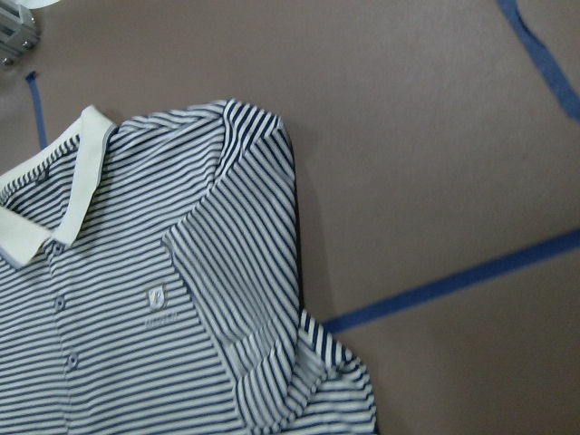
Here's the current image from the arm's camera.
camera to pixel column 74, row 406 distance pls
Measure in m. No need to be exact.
About 0.34 m

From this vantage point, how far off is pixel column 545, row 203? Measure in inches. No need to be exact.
About 9 in

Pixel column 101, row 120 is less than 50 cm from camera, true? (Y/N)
Y

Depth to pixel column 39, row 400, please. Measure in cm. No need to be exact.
About 36 cm

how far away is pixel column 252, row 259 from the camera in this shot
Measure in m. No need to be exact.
About 0.29 m

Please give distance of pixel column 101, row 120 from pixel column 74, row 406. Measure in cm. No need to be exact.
About 24 cm

